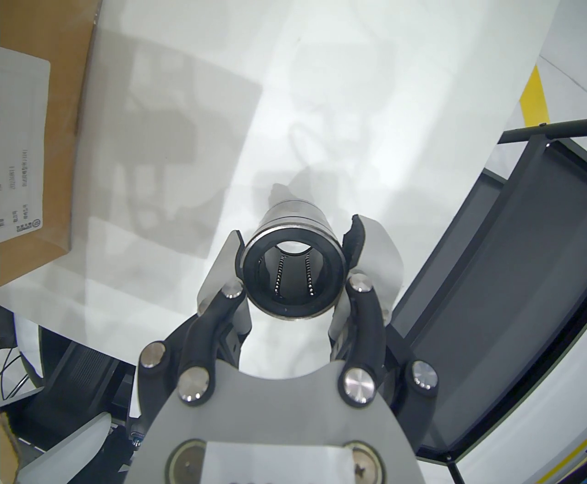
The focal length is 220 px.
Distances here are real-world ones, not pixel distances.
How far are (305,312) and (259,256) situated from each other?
0.035 metres

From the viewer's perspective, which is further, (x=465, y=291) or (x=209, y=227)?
(x=465, y=291)

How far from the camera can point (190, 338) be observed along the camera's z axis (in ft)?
0.238

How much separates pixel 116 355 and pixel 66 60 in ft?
0.994

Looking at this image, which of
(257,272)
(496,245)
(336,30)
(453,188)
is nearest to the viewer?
(257,272)

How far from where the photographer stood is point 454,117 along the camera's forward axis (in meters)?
0.152

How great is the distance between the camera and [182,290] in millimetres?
219

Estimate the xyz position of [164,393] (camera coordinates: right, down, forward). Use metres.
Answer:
(-0.036, 0.048, 0.064)

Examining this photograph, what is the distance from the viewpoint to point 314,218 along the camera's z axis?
10.9cm

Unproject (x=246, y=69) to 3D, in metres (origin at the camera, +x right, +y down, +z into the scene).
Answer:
(-0.027, -0.119, 0.152)

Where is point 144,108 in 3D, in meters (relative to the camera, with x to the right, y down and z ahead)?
(-0.109, -0.100, 0.165)

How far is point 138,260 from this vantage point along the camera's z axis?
0.212 metres

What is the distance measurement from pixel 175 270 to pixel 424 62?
26.7 centimetres

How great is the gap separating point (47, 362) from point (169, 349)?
88.7cm

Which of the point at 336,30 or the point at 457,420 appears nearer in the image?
the point at 336,30

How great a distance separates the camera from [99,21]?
144mm

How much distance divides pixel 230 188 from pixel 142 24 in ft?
0.440

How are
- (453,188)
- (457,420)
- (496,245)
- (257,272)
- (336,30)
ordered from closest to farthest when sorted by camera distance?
1. (257,272)
2. (336,30)
3. (453,188)
4. (496,245)
5. (457,420)

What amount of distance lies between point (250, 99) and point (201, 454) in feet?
0.615

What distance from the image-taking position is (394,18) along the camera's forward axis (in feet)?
0.440

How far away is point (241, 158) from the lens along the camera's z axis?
173mm

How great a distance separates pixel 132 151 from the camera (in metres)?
0.177

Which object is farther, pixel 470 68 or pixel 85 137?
pixel 85 137
